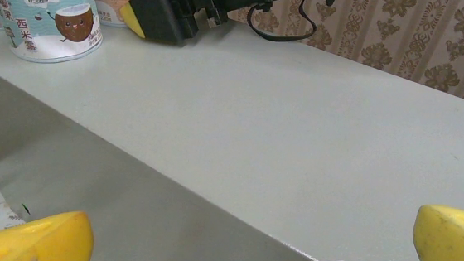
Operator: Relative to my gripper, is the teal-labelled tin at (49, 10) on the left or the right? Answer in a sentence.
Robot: With the gripper as reference, the teal-labelled tin at (49, 10) sits to the left.
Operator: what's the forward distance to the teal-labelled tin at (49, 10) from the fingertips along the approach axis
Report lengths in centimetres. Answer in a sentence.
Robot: The axial distance from the jaws to the teal-labelled tin at (49, 10) is 18.0 cm.
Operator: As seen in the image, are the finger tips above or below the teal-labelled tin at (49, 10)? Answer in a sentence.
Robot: The finger tips appear below the teal-labelled tin at (49, 10) in the image.
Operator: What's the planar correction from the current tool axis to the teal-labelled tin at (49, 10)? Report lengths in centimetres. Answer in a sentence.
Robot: The sideways and vertical offset from the gripper's axis to the teal-labelled tin at (49, 10) is 15.2 cm to the left and 3.2 cm up.
